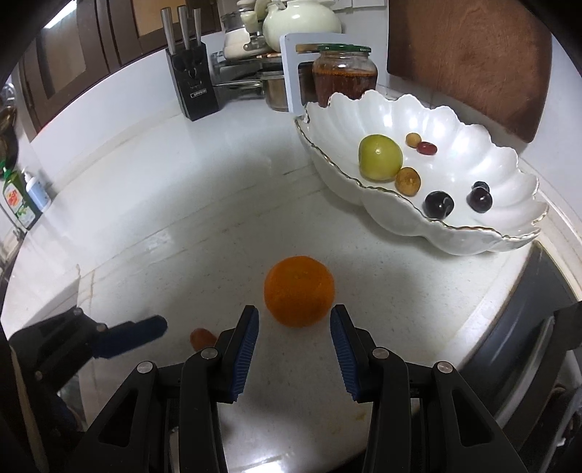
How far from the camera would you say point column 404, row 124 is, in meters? Approximately 0.267 meters.
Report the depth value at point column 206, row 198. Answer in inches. Close to 9.6 inches.
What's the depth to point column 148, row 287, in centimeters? About 17.6 centimeters from the camera.
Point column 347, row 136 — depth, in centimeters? That's 25.8 centimeters.
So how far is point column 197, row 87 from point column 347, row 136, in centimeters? They're about 43.2 centimeters apart.
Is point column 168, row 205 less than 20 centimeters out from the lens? nope
